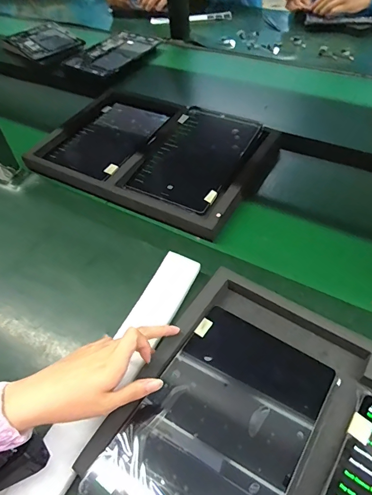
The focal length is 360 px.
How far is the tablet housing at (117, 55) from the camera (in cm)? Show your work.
Endpoints: (63, 64), (160, 40)
True size ~ 28.8 cm
Apparent size = sqrt((160 - 63)**2 + (64 - 40)**2) = 100 px
Depth = focal length * true size / apparent size = 360 * 28.8 / 100 = 103.7 cm
